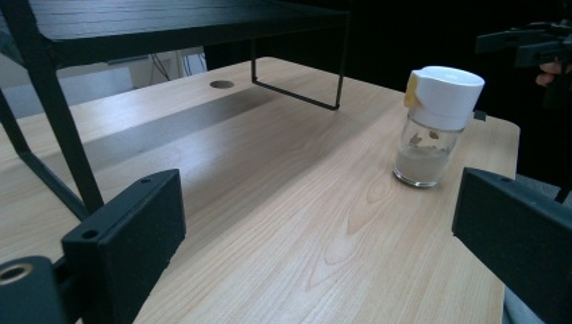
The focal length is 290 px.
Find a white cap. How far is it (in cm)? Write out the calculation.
Pixel: (444, 88)
Endpoints: (407, 89), (474, 105)
Apparent size = sqrt((474 - 407)^2 + (105 - 89)^2) = 69 px
Physical size: about 8.1 cm
Depth = focal length * physical size / apparent size = 290 * 8.1 / 69 = 34.0 cm
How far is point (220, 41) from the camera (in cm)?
32.7
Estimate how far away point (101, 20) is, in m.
0.299
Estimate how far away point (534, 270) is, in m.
0.071
